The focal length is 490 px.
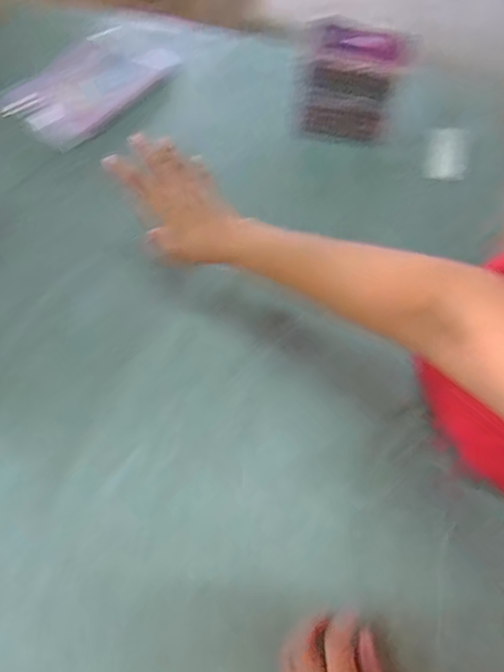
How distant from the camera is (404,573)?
1.471ft

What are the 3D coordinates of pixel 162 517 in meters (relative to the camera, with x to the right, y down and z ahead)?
(-0.084, 0.170, 0.461)

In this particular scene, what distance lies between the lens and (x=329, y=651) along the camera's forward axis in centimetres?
37.8

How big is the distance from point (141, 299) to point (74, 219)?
144mm

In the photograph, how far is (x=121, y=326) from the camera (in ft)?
1.851

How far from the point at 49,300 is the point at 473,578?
0.532 meters

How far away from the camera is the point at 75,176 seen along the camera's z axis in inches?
24.66

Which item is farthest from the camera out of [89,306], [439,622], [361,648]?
[89,306]

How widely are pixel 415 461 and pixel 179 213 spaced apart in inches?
13.03

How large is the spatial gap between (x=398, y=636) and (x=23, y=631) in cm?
31.8

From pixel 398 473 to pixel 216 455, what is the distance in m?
0.177

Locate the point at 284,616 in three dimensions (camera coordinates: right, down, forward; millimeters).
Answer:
(28, 245, 432)

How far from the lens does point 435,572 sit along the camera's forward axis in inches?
17.60

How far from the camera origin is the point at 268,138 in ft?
2.547

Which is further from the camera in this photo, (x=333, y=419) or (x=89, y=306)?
(x=89, y=306)

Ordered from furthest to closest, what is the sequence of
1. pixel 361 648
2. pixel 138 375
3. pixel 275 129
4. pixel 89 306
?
pixel 275 129 → pixel 89 306 → pixel 138 375 → pixel 361 648

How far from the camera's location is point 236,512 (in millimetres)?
465

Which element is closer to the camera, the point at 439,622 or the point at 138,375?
the point at 439,622

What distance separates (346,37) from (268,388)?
0.464 metres

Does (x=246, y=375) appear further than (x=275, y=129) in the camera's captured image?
No

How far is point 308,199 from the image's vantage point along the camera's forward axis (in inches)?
31.28

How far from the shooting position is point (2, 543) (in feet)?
1.473

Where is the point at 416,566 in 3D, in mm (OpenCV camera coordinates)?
(150, 210, 450)
